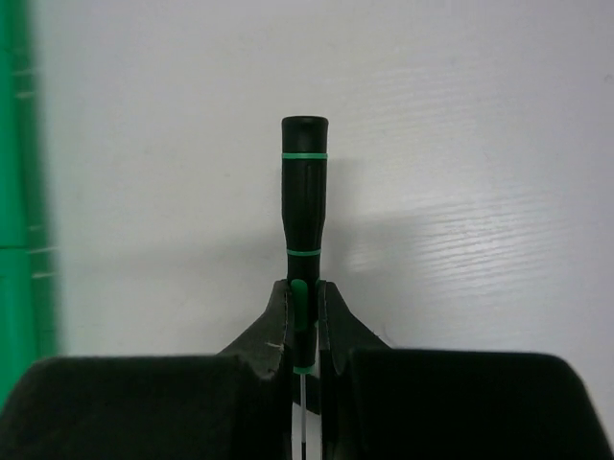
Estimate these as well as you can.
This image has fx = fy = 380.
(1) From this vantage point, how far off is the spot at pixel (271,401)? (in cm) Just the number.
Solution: 5
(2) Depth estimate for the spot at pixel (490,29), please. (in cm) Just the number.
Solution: 20
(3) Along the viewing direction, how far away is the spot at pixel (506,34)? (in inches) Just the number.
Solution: 8
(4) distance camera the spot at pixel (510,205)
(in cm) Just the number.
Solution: 19
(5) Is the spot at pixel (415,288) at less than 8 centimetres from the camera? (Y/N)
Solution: N
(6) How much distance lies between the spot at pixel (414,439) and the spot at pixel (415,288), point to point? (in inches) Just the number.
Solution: 7
